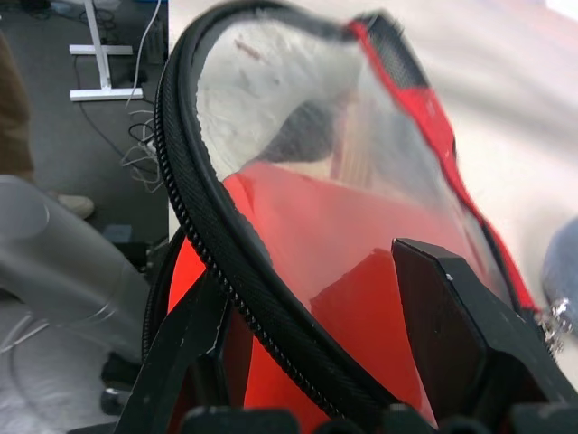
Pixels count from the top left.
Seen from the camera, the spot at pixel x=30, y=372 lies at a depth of 32 inches.
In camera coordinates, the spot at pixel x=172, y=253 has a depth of 5 inches.
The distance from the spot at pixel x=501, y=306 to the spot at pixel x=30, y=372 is 40 inches.
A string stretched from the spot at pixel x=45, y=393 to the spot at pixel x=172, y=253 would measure 36 inches.
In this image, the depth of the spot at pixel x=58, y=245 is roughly 14 inches.
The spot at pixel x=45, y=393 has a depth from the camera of 31 inches.
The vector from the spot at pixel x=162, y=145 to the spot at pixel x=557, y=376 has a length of 3 inches.
